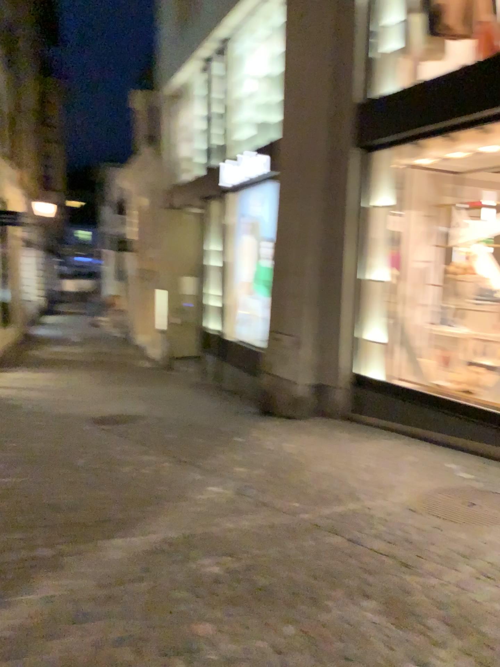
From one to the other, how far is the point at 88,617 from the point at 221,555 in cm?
80

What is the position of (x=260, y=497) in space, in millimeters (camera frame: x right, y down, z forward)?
(79, 1174, 3801)

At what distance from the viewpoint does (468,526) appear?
330 centimetres

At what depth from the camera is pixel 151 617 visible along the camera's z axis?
230cm

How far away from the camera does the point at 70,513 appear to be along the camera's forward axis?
11.5ft

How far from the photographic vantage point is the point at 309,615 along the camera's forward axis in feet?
7.65

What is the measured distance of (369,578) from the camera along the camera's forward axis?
2662 mm

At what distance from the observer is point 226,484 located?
4.09 metres

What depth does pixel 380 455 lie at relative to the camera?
4.67 meters

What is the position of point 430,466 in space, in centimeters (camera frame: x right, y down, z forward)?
(142, 110, 438)

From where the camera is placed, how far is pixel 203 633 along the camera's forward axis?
2188 millimetres

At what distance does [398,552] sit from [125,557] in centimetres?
144

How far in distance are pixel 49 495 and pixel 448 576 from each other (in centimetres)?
261

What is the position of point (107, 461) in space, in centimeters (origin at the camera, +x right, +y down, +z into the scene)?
(-120, 114, 470)

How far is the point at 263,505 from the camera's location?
365 cm
